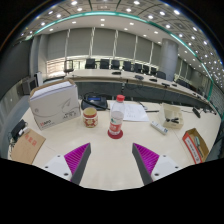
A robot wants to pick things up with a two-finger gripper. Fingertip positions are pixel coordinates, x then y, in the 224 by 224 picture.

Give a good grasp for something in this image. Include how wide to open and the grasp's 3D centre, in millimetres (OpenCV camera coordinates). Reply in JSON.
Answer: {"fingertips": [[113, 102], [126, 103]], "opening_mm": 57, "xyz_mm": [31, -38, 376]}

